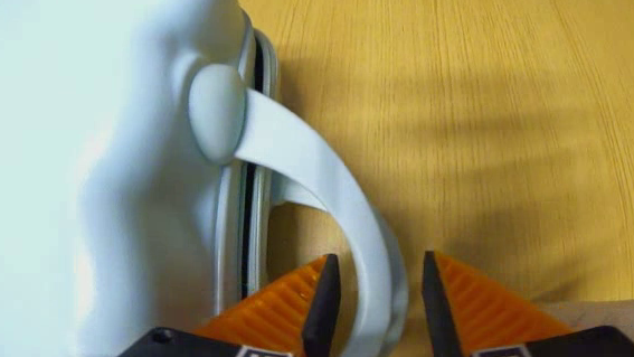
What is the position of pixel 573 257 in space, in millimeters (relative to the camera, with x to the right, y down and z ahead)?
(167, 72, 193)

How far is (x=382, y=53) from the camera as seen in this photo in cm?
25.6

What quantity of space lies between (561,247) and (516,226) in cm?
4.0

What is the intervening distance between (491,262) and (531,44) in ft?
0.69

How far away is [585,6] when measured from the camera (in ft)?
0.83

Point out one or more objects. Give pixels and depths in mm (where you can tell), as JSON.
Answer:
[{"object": "wooden table", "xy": [537, 92], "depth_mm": 231}, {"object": "pale blue suitcase", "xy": [56, 171]}]

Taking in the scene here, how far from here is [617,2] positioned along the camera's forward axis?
9.86 inches

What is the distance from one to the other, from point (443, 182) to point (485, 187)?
2.9 cm

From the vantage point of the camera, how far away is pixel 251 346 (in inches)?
3.52

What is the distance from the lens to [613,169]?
205mm

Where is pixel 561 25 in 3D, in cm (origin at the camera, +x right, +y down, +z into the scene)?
(22.8, -15.6, 24.8)

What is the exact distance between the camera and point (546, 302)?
0.19m

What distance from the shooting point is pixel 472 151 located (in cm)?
22.5

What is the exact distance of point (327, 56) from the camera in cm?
26.0

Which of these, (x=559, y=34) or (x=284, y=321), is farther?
(x=559, y=34)

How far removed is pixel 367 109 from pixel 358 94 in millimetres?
15

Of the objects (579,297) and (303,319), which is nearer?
(303,319)

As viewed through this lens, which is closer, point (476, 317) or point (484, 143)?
point (476, 317)
